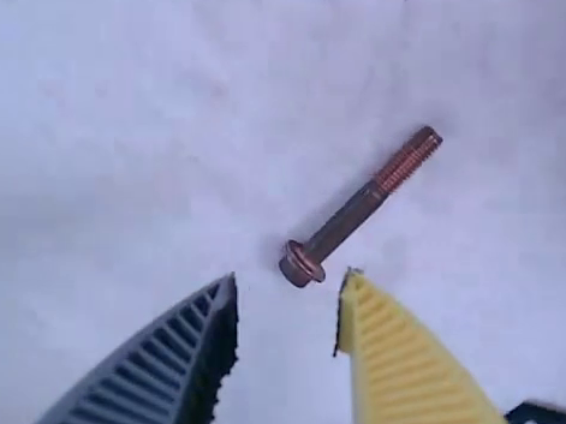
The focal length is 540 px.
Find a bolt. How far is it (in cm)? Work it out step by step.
Pixel: (358, 207)
Edge pixels: (288, 280), (419, 129)
Size in the image = sqrt((419 - 288)^2 + (280 - 129)^2) = 200 px
Real size ≈ 7.7 cm
Depth = focal length * real size / size in the image = 540 * 7.7 / 200 = 20.8 cm
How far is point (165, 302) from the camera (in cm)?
22.7
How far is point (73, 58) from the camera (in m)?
0.182
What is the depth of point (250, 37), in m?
0.179
